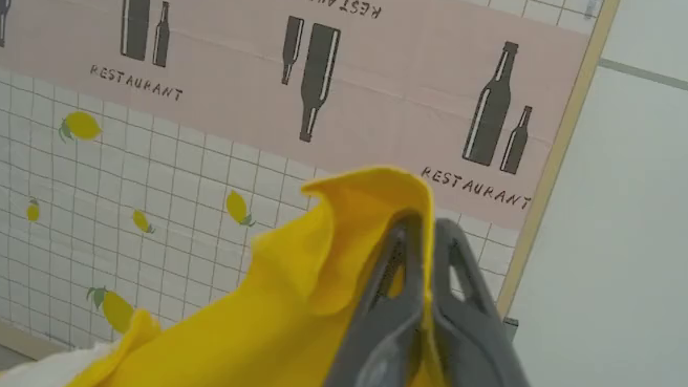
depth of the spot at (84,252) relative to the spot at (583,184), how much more 15.0 cm.
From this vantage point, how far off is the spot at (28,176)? 103.4 cm.
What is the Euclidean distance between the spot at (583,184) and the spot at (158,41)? 76.5 cm.
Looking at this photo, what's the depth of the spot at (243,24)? 82.0 cm.
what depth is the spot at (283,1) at 79.1 cm.
